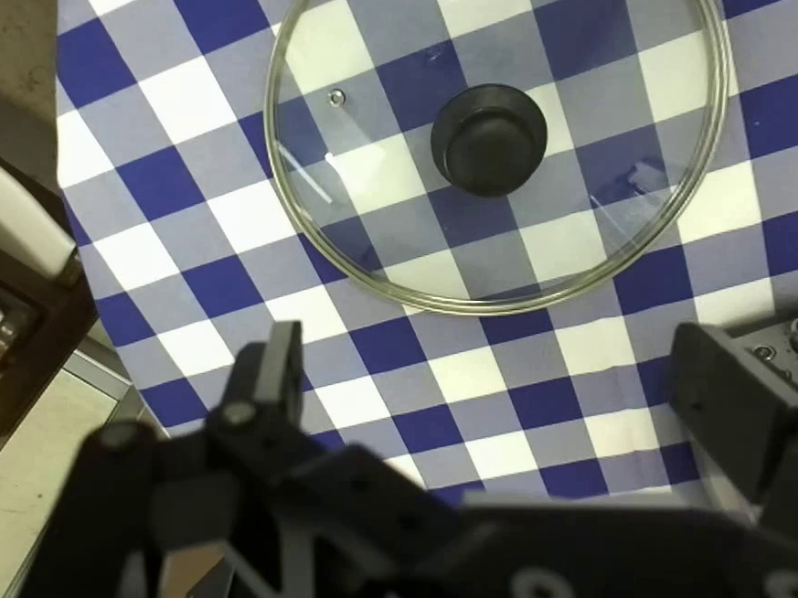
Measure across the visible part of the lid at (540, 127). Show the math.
Real size ≈ 25.1 cm
Opposite edges: (265, 127), (720, 127)
Size in pixels = 720 - 265 = 455 px
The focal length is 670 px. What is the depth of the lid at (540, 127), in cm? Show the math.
Distance = focal length · real size / size in pixels = 670 · 25.1 / 455 = 37.0 cm
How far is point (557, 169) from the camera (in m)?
0.389
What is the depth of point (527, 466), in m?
0.510
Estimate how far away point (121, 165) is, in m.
0.422
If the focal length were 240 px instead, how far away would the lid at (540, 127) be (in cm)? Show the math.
Distance = focal length · real size / size in pixels = 240 · 25.1 / 455 = 13.2 cm
